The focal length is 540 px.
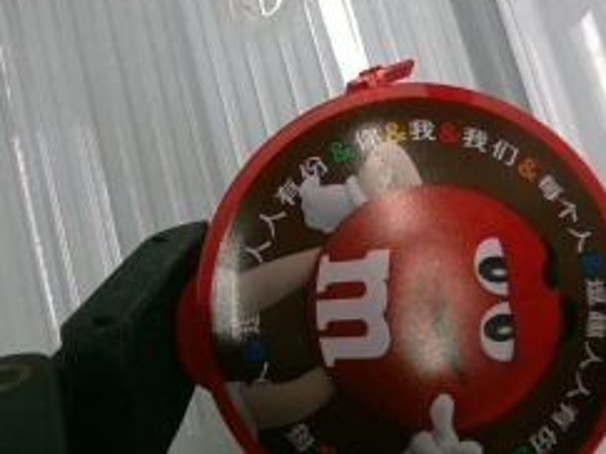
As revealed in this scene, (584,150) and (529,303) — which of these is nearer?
(529,303)

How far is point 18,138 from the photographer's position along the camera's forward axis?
0.517ft

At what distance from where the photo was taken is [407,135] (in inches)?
2.67

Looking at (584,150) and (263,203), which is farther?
(584,150)

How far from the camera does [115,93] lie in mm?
159

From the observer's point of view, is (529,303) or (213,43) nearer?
(529,303)

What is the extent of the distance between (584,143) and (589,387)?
0.115 m

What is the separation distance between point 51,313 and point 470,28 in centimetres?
14.6

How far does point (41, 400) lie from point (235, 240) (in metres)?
0.027

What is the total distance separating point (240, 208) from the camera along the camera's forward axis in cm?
6.8

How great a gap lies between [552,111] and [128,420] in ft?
0.481

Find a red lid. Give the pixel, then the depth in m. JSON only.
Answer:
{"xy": [420, 310], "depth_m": 0.065}

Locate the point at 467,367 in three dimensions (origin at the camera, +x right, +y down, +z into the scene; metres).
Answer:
(0.020, 0.017, 0.064)

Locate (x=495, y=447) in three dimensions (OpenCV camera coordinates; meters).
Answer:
(0.023, 0.027, 0.064)

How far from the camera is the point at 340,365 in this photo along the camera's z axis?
65mm

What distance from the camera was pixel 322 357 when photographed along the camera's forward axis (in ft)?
0.215

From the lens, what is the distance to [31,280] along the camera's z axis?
15.3 centimetres

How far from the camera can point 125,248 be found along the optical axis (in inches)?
6.04
